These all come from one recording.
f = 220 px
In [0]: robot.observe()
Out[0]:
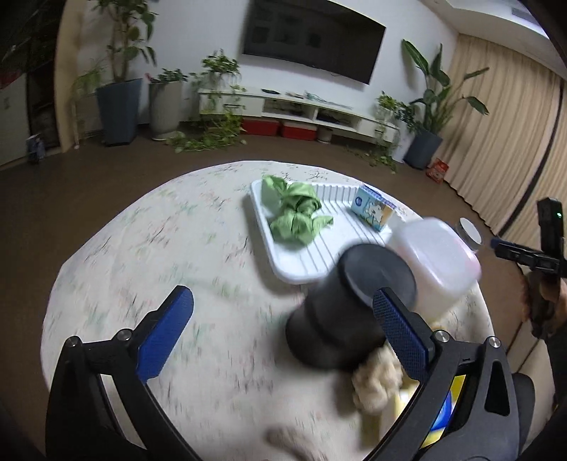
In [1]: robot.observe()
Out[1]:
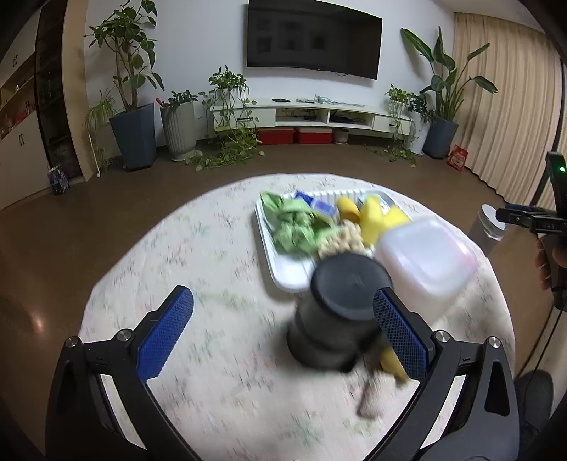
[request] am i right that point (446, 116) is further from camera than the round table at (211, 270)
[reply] Yes
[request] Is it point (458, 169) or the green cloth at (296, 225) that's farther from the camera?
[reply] Point (458, 169)
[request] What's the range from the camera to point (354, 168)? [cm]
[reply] 164.2 centimetres
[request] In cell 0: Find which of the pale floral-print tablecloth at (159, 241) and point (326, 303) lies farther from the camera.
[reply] The pale floral-print tablecloth at (159, 241)
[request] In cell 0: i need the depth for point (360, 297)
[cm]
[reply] 12.4 centimetres
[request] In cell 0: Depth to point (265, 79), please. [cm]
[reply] 168.2 centimetres
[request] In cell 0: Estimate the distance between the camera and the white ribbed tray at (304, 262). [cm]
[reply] 28.1 centimetres
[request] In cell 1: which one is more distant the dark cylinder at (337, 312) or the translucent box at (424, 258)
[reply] The translucent box
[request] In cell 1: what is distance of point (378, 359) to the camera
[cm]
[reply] 20.0 centimetres
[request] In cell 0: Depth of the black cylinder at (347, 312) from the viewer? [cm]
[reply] 13.2 centimetres
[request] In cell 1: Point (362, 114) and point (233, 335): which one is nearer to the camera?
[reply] Point (233, 335)
